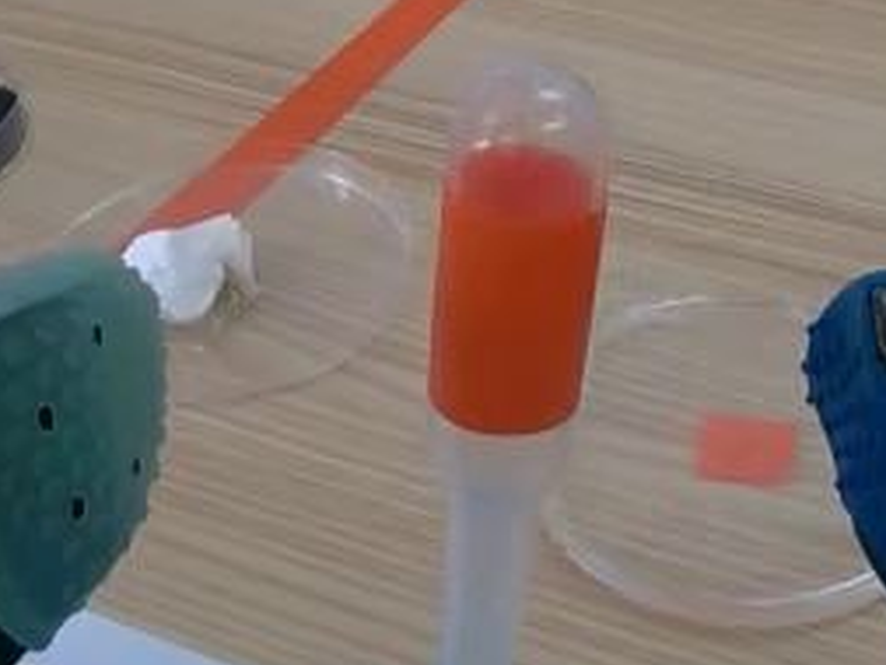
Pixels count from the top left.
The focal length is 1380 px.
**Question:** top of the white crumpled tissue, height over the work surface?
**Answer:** Roughly 0.6 in.

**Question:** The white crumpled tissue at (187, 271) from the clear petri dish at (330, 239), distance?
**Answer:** Roughly 1.7 in.

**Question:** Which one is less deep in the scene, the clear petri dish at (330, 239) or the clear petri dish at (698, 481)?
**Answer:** The clear petri dish at (698, 481).

